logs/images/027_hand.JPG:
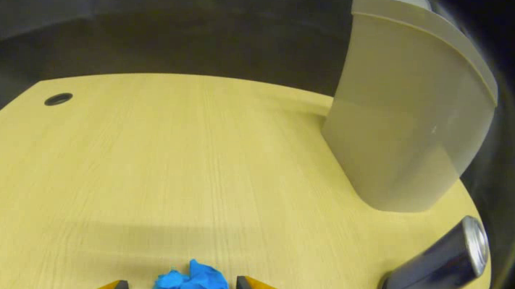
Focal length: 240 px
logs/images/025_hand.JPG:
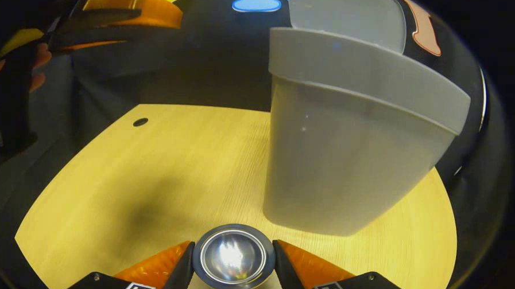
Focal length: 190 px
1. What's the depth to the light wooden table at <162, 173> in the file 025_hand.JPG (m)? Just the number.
0.349
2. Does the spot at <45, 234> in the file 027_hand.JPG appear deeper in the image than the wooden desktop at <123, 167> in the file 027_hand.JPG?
no
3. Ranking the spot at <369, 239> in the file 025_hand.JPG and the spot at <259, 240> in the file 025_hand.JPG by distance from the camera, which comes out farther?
spot at <369, 239> in the file 025_hand.JPG
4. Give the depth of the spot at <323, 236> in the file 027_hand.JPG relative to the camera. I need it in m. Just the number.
0.208
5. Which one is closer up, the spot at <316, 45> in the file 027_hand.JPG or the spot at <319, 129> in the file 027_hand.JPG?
spot at <319, 129> in the file 027_hand.JPG
